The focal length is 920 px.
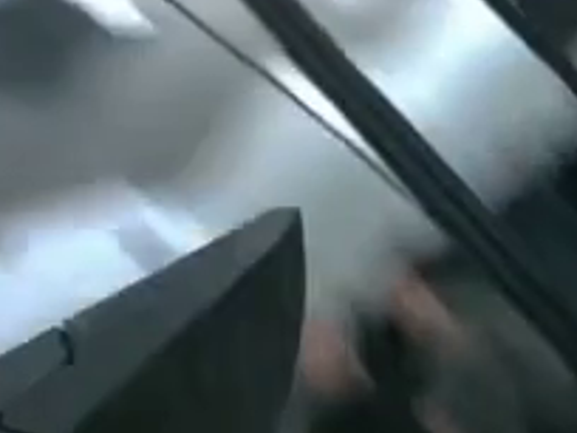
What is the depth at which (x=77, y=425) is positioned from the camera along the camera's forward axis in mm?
67

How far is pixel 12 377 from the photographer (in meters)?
0.07

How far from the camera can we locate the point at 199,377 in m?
0.08

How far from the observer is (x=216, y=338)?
85 millimetres

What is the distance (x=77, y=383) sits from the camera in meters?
0.07

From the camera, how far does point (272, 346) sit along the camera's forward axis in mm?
97
